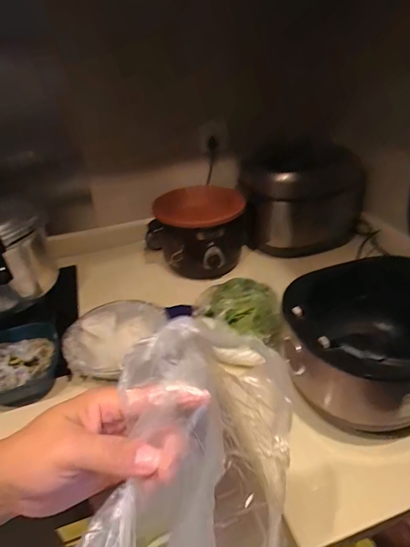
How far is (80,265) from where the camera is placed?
42.87 inches

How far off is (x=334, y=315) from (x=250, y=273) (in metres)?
0.394

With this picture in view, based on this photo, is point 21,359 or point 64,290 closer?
point 21,359

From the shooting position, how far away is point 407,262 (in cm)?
67.0

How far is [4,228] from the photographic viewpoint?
26.72 inches

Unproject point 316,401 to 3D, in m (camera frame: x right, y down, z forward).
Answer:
(0.179, 0.206, 0.583)

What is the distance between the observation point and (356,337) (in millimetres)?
675

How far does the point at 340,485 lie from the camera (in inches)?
21.61

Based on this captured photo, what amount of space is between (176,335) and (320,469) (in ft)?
1.542

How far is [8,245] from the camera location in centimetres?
69.0

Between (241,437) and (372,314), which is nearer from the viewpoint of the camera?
(241,437)

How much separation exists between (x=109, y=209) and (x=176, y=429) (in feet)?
4.966

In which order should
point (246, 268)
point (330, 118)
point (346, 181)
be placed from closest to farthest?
point (330, 118)
point (346, 181)
point (246, 268)

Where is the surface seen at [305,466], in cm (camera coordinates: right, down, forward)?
(15.9, 30.2, 57.0)

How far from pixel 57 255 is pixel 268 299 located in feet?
2.275

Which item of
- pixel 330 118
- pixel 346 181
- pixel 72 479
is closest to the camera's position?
pixel 72 479

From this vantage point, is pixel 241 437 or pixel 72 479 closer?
pixel 72 479

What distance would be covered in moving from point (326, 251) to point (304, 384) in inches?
21.83

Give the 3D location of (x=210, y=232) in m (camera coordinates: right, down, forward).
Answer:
(0.014, -0.097, 0.854)

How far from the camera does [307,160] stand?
0.890 meters

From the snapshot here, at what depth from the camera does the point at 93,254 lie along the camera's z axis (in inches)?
43.60

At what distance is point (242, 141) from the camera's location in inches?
34.59

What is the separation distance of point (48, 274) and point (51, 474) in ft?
2.296
